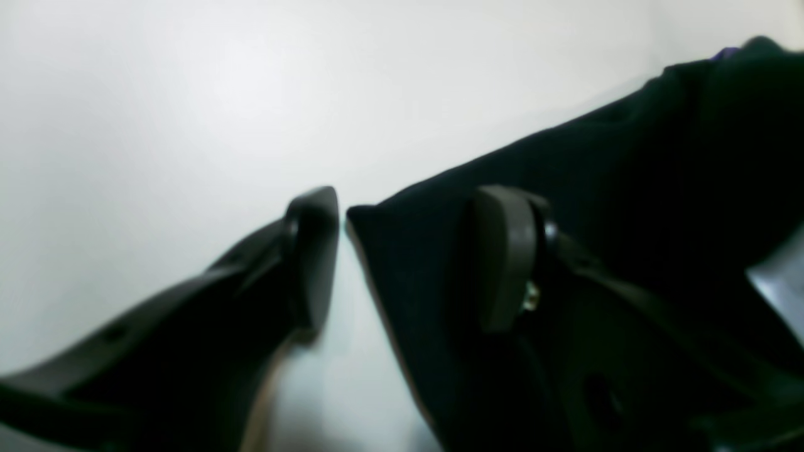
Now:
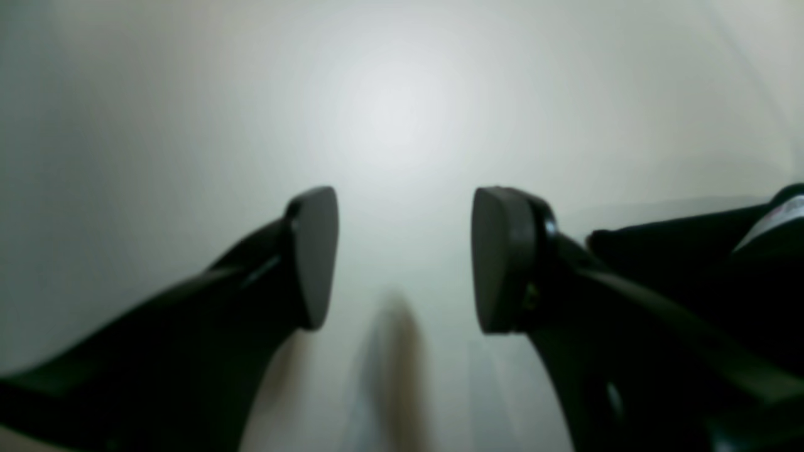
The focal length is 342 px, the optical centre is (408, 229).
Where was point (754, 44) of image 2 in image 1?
out of view
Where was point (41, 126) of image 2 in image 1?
out of view
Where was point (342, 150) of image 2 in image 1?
out of view
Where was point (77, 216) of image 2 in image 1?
out of view
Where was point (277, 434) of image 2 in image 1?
out of view
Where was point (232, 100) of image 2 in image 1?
out of view
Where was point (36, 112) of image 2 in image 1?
out of view
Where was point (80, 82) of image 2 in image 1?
out of view
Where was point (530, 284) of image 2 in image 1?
on the gripper
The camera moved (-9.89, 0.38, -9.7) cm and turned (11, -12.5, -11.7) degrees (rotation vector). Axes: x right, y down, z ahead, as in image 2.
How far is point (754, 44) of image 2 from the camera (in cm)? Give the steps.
In image 1: out of view, so can't triangulate
Estimated depth ≈ 25.3 cm
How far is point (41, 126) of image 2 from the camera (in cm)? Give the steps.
In image 1: out of view, so can't triangulate
Estimated depth ≈ 16.4 cm
